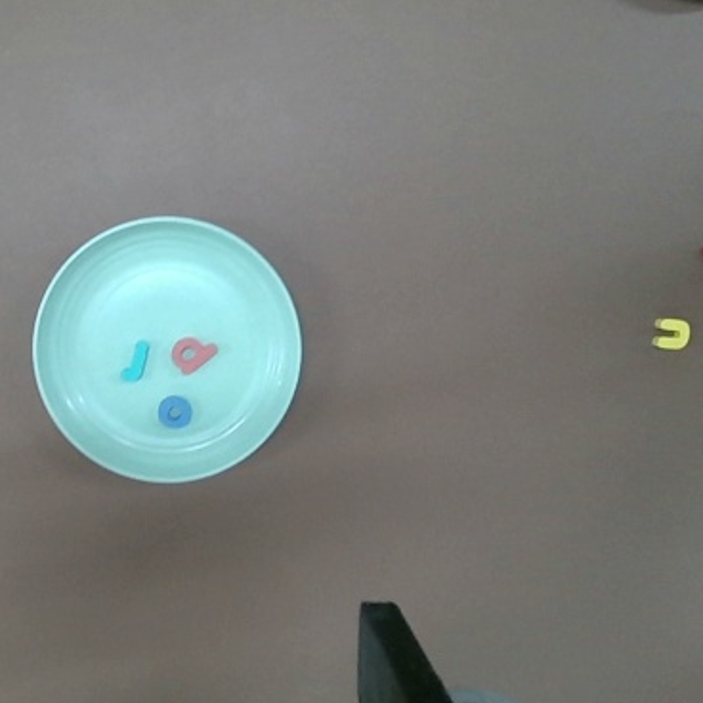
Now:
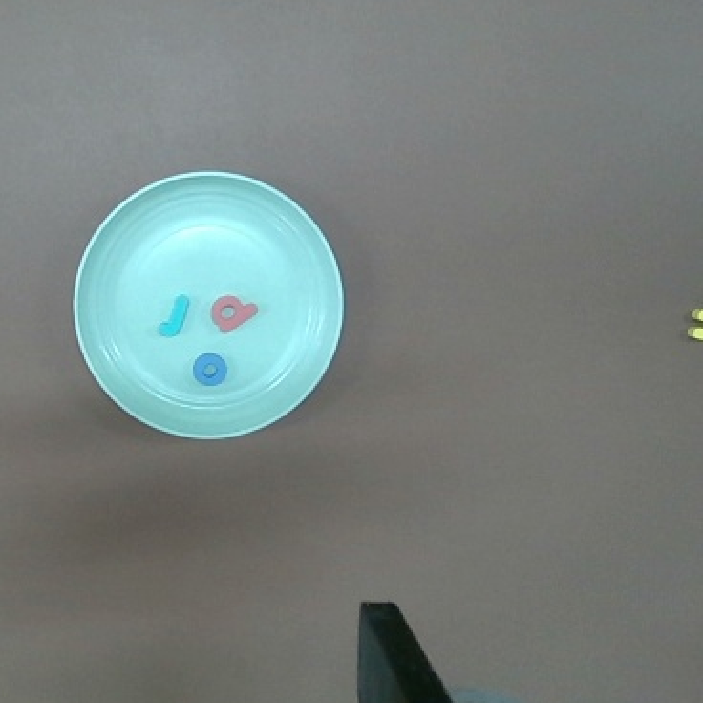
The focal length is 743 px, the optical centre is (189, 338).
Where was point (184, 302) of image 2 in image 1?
[144, 347]
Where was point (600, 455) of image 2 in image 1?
[576, 472]
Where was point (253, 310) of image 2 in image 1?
[213, 350]
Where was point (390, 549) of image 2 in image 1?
[371, 580]
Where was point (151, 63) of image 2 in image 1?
[95, 115]
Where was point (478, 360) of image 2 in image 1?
[443, 384]
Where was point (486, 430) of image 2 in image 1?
[457, 454]
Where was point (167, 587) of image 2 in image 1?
[149, 633]
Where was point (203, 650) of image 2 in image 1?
[190, 695]
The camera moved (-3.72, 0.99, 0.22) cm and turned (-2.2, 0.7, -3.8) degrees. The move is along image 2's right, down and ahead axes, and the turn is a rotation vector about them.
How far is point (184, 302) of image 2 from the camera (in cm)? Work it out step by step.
Same point in image 1: (144, 347)
Lens distortion: small
Corrected for the turn = (144, 347) rotated by (2.2, -0.7, 3.8) degrees = (135, 315)
Parallax in x = 135 - 184 = -49 px
Pixels from centre = 135 - 189 = -54 px
Depth = (focal length × move right - pixels from centre × move ahead) / parallax = (743 × (-3.72) - (-54) × 0.22) / (-49) = (-2763.96 - (-11.88)) / (-49) = -2752.08 / (-49) = 56.2 cm
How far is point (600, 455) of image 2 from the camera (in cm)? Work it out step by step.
Same point in image 1: (576, 472)
Lens distortion: small
Corrected for the turn = (576, 472) rotated by (2.2, -0.7, 3.8) degrees = (553, 467)
Parallax in x = 553 - 600 = -47 px
Pixels from centre = 553 - 189 = 364 px
Depth = (focal length × move right - pixels from centre × move ahead) / parallax = (743 × (-3.72) - 364 × 0.22) / (-47) = (-2763.96 - 80.08) / (-47) = -2844.04 / (-47) = 60.5 cm
